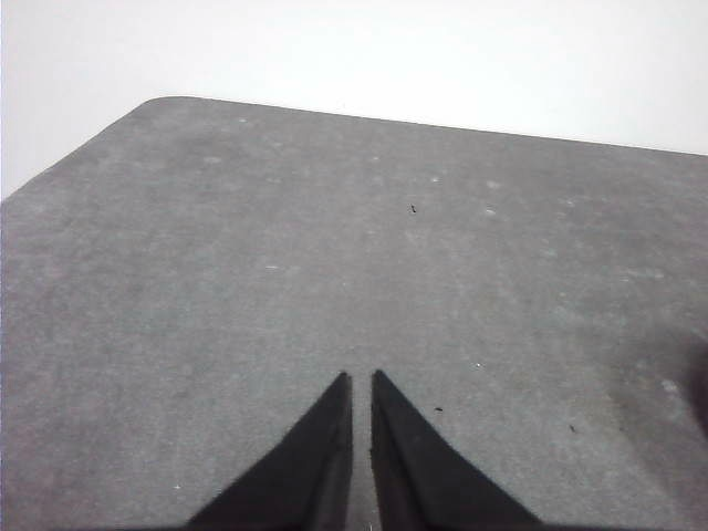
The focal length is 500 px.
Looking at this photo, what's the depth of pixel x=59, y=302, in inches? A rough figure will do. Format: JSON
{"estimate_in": 12}

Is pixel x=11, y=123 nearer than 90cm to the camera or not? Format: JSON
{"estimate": true}

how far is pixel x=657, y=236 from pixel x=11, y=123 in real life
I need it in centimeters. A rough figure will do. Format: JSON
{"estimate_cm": 82}

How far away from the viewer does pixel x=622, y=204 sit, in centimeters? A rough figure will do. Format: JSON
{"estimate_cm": 54}

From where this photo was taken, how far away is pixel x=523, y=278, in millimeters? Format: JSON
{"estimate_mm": 398}

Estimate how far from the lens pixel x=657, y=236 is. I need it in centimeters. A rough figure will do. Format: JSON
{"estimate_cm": 49}

